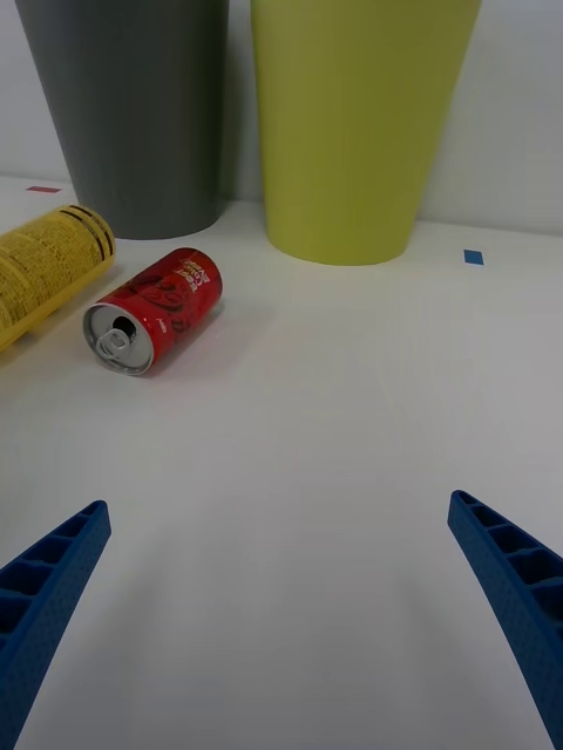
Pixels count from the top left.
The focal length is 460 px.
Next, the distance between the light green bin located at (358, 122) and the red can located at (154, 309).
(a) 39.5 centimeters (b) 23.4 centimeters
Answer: b
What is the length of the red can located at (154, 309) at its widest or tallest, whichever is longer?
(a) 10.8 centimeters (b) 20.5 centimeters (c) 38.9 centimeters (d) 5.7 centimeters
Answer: a
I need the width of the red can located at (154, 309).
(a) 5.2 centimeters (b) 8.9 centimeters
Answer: a
